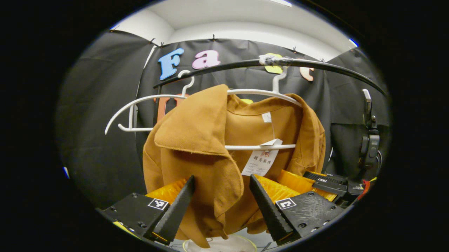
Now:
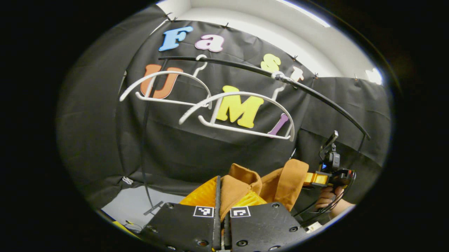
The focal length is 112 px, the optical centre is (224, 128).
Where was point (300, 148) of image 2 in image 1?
[337, 144]
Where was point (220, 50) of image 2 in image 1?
[218, 64]
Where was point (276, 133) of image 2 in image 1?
hidden
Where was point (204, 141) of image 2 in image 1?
hidden
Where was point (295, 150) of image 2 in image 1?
[333, 148]
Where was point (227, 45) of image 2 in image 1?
[223, 57]
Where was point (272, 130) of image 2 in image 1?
hidden
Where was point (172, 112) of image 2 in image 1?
hidden
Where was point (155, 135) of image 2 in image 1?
hidden
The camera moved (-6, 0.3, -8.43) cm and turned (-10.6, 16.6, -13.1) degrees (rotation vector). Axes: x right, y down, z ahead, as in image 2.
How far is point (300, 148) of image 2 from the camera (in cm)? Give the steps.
Same point in image 1: (337, 144)
Lens distortion: too large to triangulate
Depth by eye ~ 90.1 cm
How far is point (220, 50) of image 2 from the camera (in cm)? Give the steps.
Same point in image 1: (218, 64)
Lens distortion: too large to triangulate
Depth by eye ~ 66.9 cm
